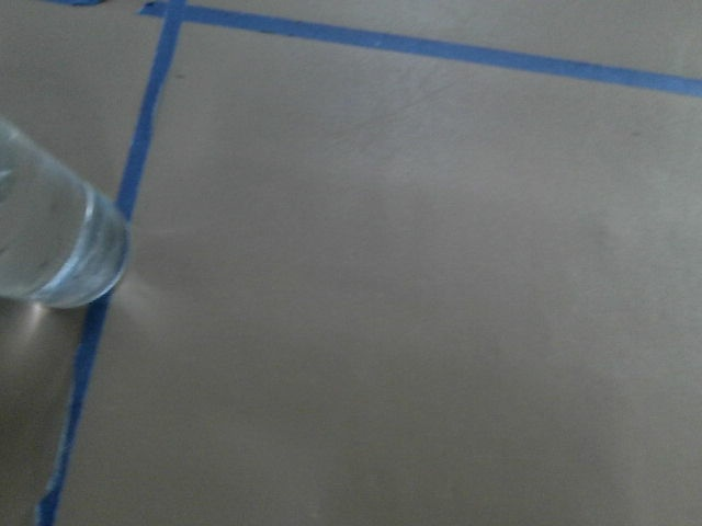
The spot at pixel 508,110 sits 28 centimetres from the camera.
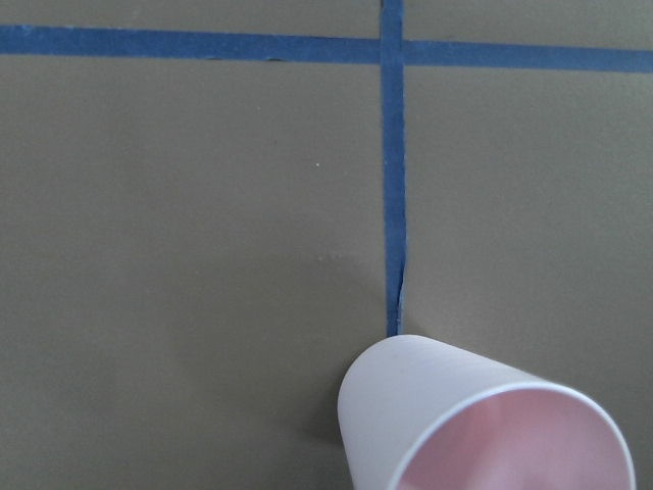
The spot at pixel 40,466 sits 18 centimetres from the camera.
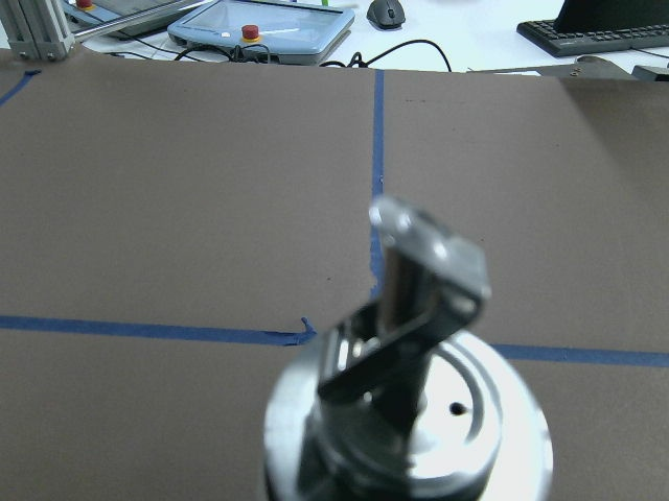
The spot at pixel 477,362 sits 14 centimetres from the camera.
